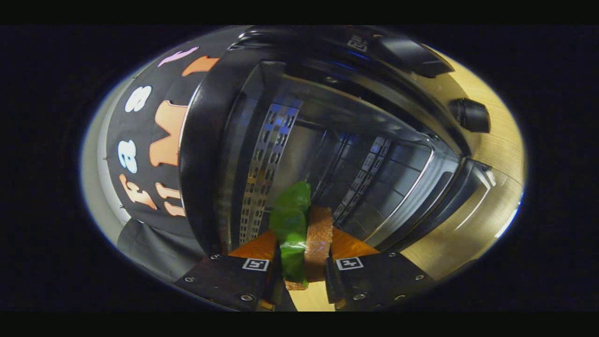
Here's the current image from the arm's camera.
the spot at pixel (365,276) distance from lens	55 mm
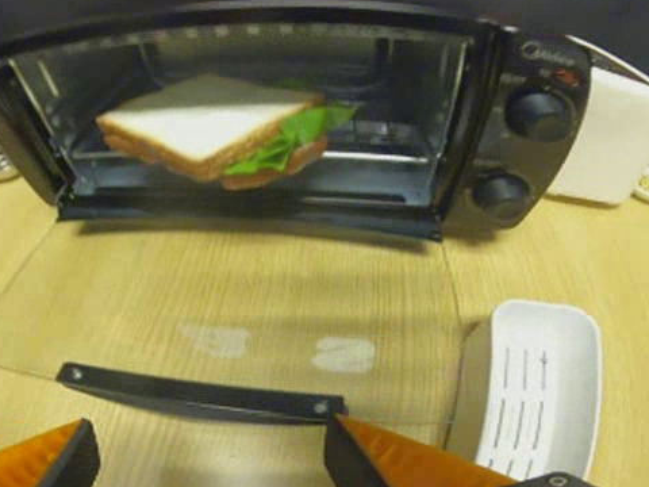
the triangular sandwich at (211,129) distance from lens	249 mm
